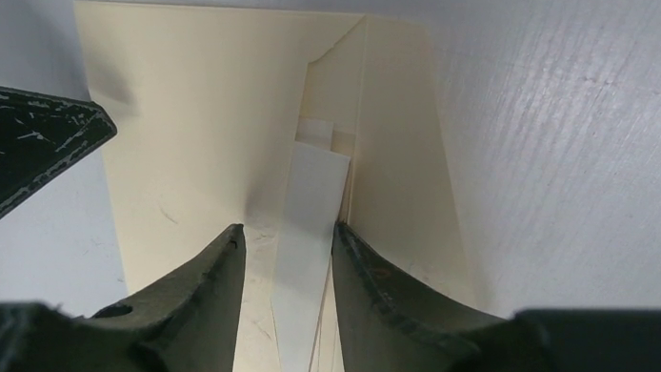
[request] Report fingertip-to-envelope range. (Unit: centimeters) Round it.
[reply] The envelope lies roughly 6 cm from the fingertips.
